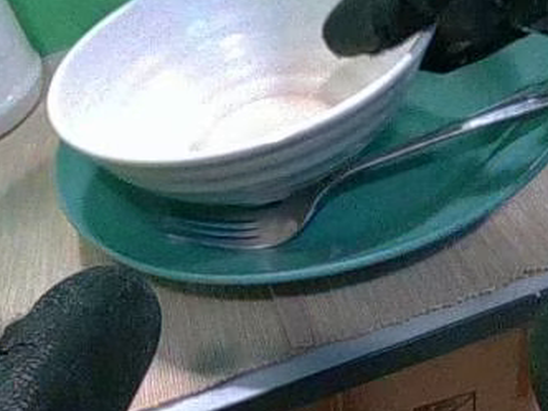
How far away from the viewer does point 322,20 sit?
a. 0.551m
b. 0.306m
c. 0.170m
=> b
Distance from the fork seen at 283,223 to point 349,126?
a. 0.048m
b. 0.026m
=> a
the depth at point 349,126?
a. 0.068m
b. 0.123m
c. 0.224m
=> c
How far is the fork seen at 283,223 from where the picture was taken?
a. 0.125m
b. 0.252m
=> b
